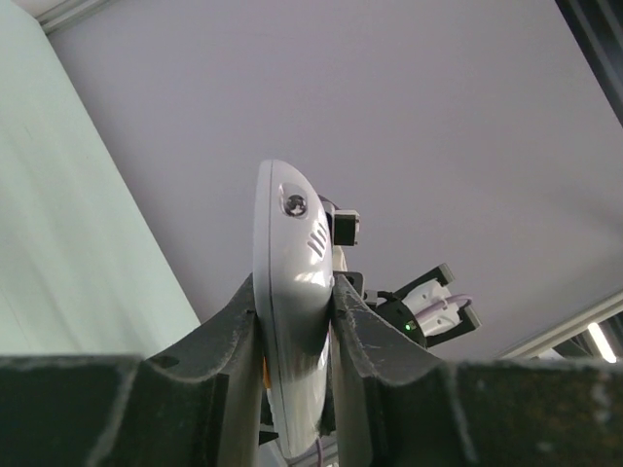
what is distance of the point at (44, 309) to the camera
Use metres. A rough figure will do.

Roughly 0.41 m

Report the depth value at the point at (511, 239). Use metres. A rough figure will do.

Roughly 0.84 m

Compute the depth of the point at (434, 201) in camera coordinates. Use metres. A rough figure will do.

Roughly 0.84 m

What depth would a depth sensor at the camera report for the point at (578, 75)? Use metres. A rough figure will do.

Roughly 0.83 m

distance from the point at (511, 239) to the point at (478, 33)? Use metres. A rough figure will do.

Roughly 0.42 m

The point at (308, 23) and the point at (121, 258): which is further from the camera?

The point at (308, 23)

